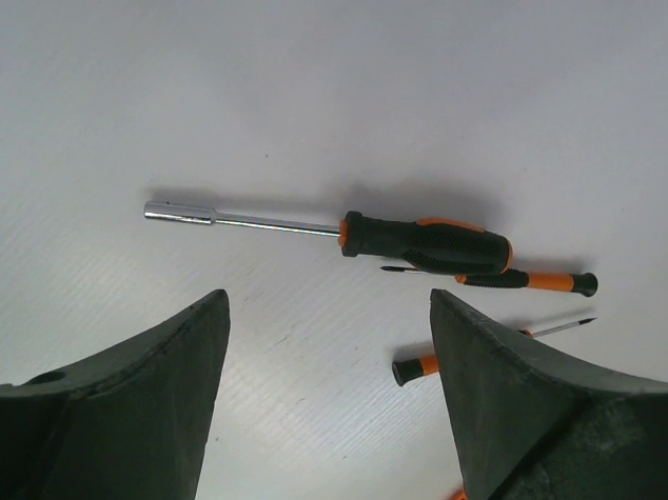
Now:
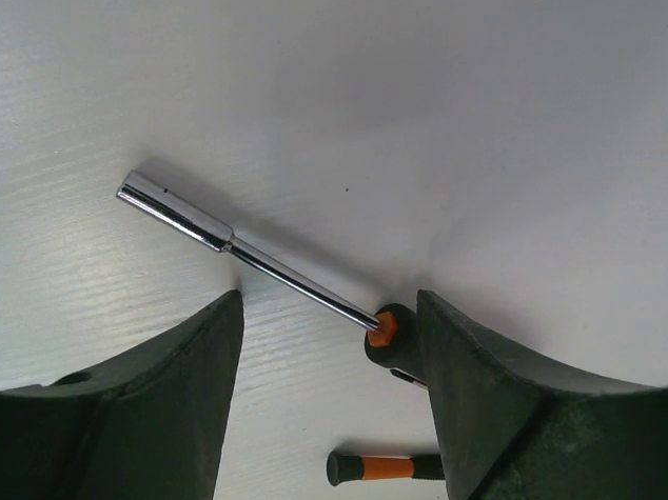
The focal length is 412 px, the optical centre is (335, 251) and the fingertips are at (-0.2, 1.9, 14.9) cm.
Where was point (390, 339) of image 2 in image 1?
[346, 234]
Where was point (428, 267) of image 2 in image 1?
[355, 178]
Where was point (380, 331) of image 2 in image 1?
[342, 233]
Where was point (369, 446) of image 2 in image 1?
[420, 348]
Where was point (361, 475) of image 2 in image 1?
[421, 371]
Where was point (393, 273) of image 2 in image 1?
[331, 194]
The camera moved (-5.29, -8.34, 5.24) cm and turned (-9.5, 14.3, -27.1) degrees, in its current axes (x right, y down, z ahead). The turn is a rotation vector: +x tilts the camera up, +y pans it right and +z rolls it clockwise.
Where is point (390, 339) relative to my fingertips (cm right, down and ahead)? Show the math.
In image 1: (346, 234)
Lens distortion: small
Corrected for the turn = (346, 234) rotated by (9.5, -14.3, 27.1) degrees = (268, 148)
Shift in y = 148 - 339 = -191 px
Pixels from centre = 148 - 251 = -103 px
Depth = (focal length * move down - pixels from centre * move ahead) / shift = (412 * (-8.34) - (-103) * 5.24) / (-191) = (-3436.08 - (-539.72)) / (-191) = -2896.36 / (-191) = 15.2 cm
Right of the camera = (x - centre x) * depth / focal length = (390 - 335) * 15.2 / 412 = 2.0 cm
Down from the camera = (y - centre y) * depth / focal length = (339 - 251) * 15.2 / 412 = 3.2 cm
Offset = (right, down, depth) - fingertips = (2.0, 3.2, 15.2) - (-0.2, 1.9, 14.9) = (2.2, 1.3, 0.3) cm
Between the fingers? maybe
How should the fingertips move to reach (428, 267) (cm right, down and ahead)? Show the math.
In image 1: (355, 178)
Lens distortion: small
Corrected for the turn = (355, 178) rotated by (9.5, -14.3, 27.1) degrees = (303, 100)
Shift in y = 100 - 267 = -167 px
Pixels from centre = 100 - 251 = -151 px
Depth = (focal length * move down - pixels from centre * move ahead) / shift = (412 * (-8.34) - (-151) * 5.24) / (-167) = (-3436.08 - (-791.24)) / (-167) = -2644.84 / (-167) = 15.8 cm
Right of the camera = (x - centre x) * depth / focal length = (428 - 335) * 15.8 / 412 = 3.6 cm
Down from the camera = (y - centre y) * depth / focal length = (267 - 251) * 15.8 / 412 = 0.6 cm
Offset = (right, down, depth) - fingertips = (3.6, 0.6, 15.8) - (-0.2, 1.9, 14.9) = (3.8, -1.3, 0.9) cm
Between the fingers? no
